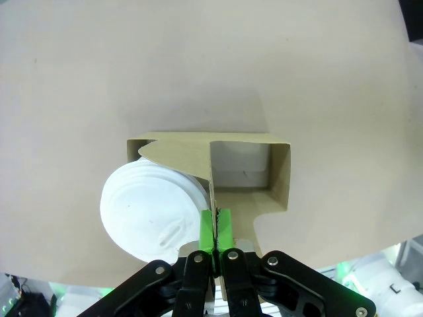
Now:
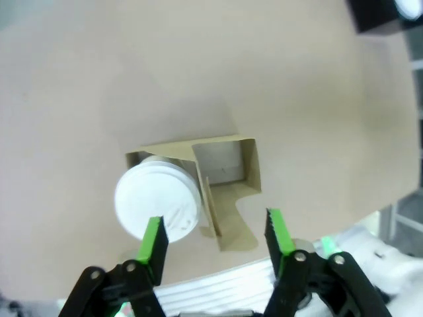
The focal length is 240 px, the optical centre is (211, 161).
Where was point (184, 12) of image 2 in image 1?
out of view
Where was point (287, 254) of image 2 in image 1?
on the gripper
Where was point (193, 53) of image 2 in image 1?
[227, 32]
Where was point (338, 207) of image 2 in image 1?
[365, 233]
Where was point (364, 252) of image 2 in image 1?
[379, 283]
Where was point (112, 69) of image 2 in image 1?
[129, 40]
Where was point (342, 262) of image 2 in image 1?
on the gripper
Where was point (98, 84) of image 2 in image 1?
[112, 55]
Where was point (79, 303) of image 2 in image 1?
on the gripper
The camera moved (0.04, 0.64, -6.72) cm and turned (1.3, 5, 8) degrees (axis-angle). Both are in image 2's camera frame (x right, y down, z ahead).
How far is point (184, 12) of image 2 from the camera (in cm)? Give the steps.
Match in image 1: out of view, so can't triangulate
Estimated depth ≈ 36.6 cm
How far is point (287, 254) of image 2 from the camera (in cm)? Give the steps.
Match in image 1: it moves with the camera, so can't triangulate
Estimated depth ≈ 10.6 cm
